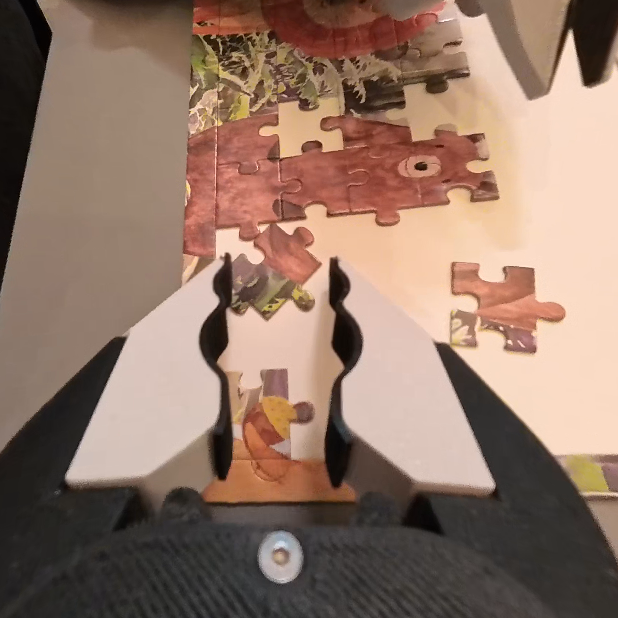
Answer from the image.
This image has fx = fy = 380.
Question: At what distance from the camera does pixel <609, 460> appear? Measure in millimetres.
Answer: The depth is 142 millimetres.

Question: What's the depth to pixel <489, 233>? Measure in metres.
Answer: Close to 0.166 metres.

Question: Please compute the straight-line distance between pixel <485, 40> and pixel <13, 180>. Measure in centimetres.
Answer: My estimate is 25.8 centimetres.

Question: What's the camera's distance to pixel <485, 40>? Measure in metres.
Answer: 0.190 metres.

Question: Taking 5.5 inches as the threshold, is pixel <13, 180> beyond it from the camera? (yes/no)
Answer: Yes.

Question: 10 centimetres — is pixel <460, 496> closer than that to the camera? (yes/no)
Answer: Yes.

